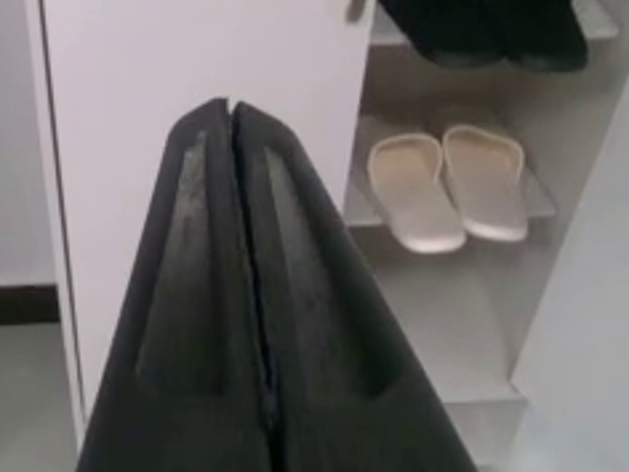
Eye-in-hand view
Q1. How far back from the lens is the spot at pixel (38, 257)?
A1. Approximately 43.4 inches.

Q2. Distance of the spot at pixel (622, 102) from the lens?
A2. Approximately 30.2 inches.

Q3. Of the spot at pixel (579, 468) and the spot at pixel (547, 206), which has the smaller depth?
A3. The spot at pixel (547, 206).

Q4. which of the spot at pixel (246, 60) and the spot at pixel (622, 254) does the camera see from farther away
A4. The spot at pixel (622, 254).

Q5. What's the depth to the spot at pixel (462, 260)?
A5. Approximately 44.3 inches.

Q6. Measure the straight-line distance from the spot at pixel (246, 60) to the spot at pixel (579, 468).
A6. Approximately 27.8 inches.

